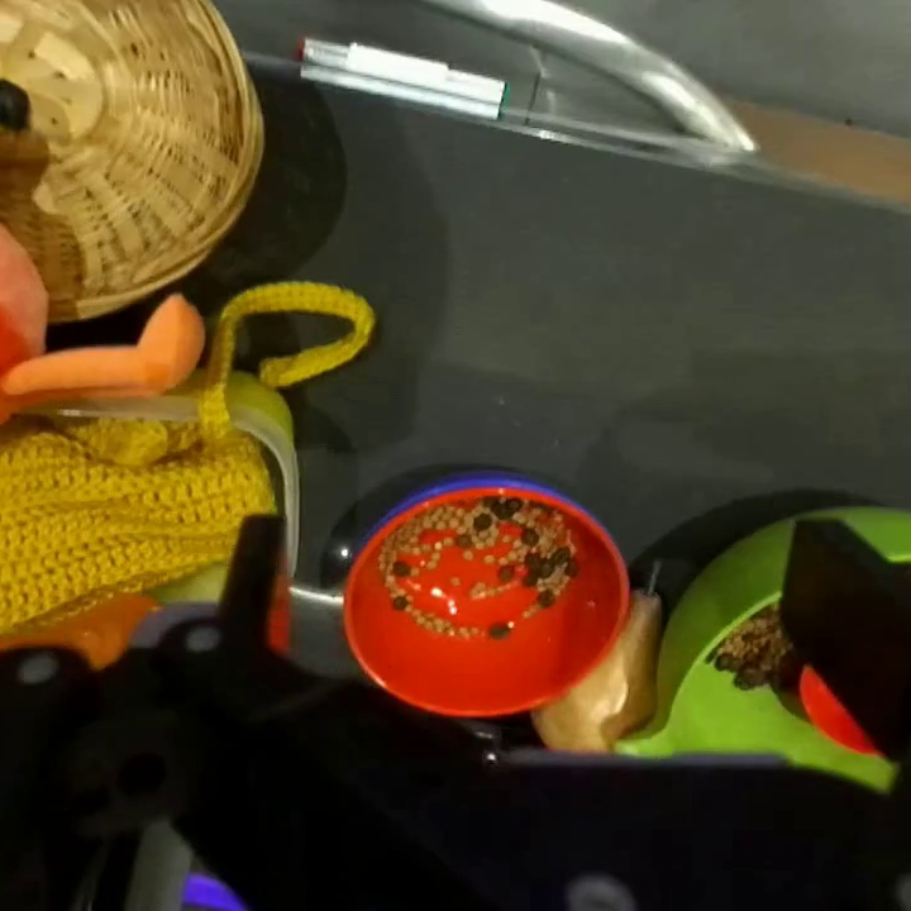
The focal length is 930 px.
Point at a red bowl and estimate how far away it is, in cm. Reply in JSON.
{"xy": [477, 643], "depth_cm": 51.4}
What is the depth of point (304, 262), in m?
0.433
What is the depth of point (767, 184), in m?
0.404
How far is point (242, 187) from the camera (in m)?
0.353
